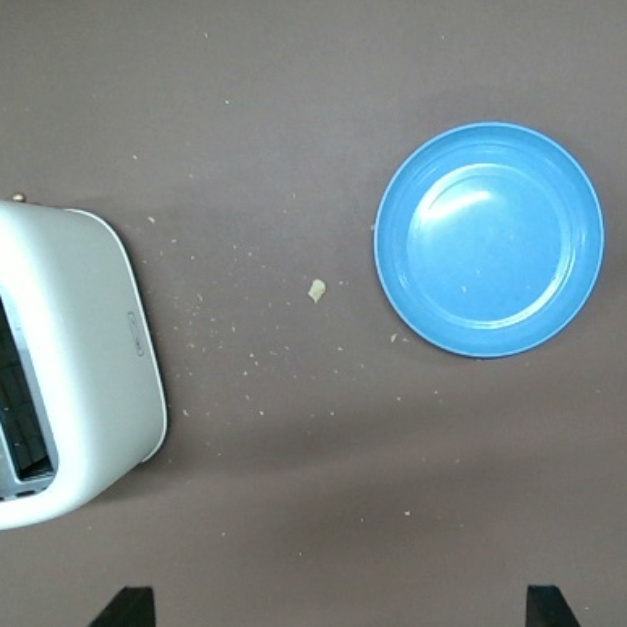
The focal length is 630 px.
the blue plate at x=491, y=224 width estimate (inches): 7.8
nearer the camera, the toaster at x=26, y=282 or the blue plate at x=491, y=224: toaster
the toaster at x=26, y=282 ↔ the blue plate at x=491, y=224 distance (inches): 14.4
